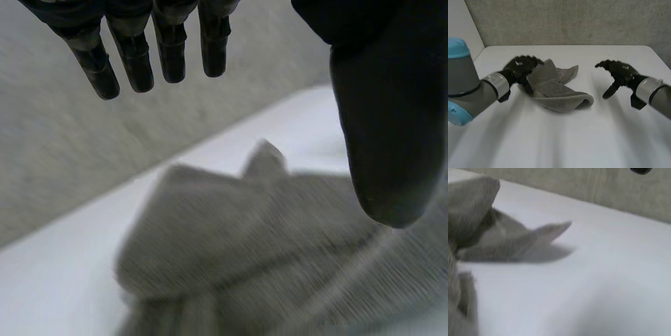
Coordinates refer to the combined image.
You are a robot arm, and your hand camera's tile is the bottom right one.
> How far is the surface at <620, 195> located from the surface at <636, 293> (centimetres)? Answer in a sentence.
The vector from the surface at <620, 195> to the surface at <636, 293> has a length of 36.8 cm.
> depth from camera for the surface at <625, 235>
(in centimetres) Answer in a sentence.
Seen from the camera, the surface at <625, 235> lies at a depth of 54.0 cm.
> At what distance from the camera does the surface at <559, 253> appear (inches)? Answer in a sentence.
The surface at <559, 253> appears at a camera distance of 16.8 in.
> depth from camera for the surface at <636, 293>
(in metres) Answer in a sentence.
The camera sees the surface at <636, 293> at a depth of 0.363 m.
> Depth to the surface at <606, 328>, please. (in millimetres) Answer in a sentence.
The surface at <606, 328> sits 300 mm from the camera.
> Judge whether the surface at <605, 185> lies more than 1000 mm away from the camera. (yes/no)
no
